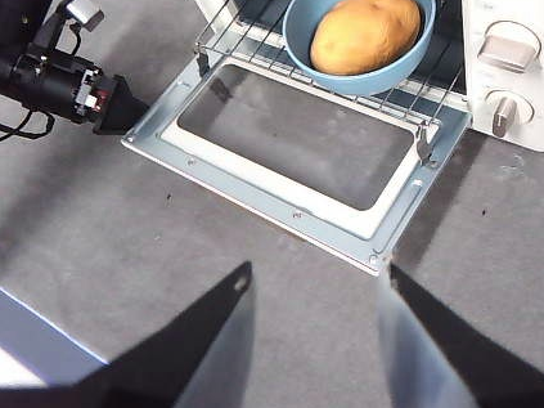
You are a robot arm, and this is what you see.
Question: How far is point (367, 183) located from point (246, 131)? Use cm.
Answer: 14.4

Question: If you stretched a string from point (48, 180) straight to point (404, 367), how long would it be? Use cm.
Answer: 60.3

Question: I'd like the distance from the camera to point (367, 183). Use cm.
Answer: 53.1

